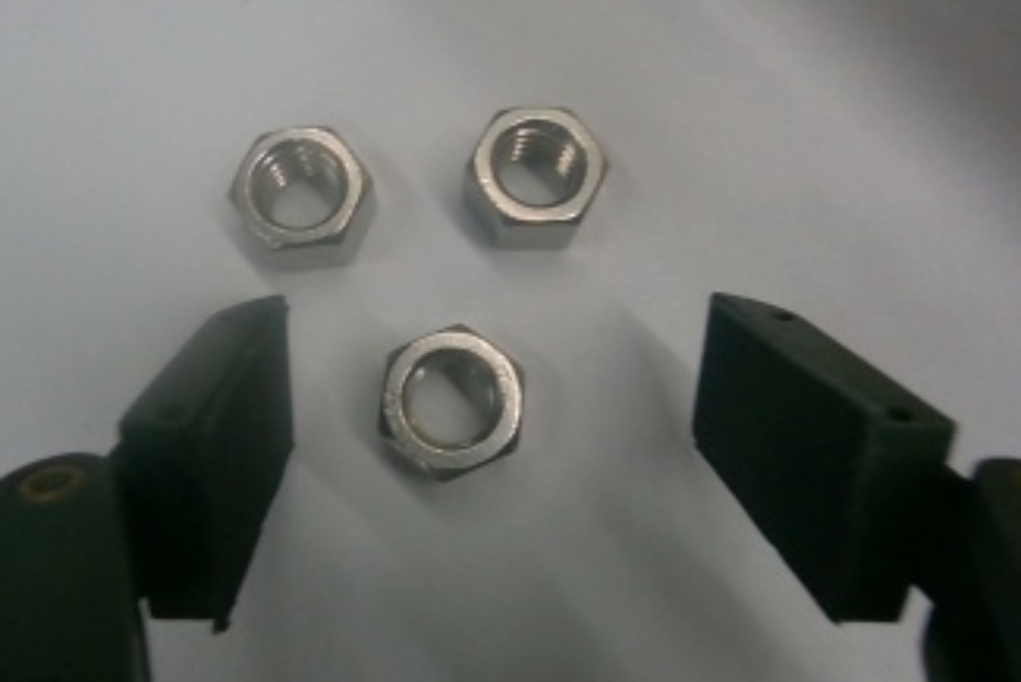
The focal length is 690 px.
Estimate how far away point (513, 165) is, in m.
0.119
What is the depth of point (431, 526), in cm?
10.8
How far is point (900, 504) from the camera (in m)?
0.064
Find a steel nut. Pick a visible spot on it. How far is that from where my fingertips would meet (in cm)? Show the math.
Where the fingertips would meet: pixel (486, 353), depth ≈ 11.2 cm
Steel nut: pixel (303, 158), depth ≈ 11.4 cm
Ahead = object depth - fingertip depth = 11.4 - 11.2 = 0.2 cm
Right of the fingertips ≈ -3.0 cm
Down from the fingertips ≈ -3.2 cm
Distance = √(ahead² + right² + down²) = √(0.2² + (-3.0)² + (-3.2)²) = 4.4 cm
